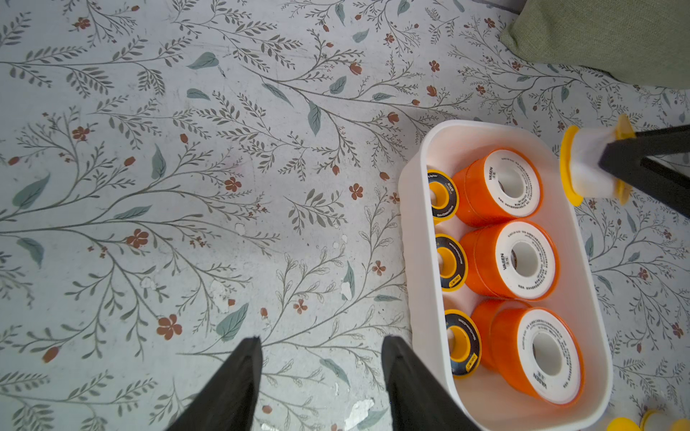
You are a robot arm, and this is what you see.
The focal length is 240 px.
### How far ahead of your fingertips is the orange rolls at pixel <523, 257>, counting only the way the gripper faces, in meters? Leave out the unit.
0.136

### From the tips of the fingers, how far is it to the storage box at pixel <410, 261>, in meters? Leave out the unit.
0.156

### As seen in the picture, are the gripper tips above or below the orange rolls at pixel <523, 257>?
below

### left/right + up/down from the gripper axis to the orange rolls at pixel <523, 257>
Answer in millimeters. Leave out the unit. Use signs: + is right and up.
197, -59

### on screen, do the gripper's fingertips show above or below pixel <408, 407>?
above

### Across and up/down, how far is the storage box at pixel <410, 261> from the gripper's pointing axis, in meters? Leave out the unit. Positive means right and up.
0.078, -0.055

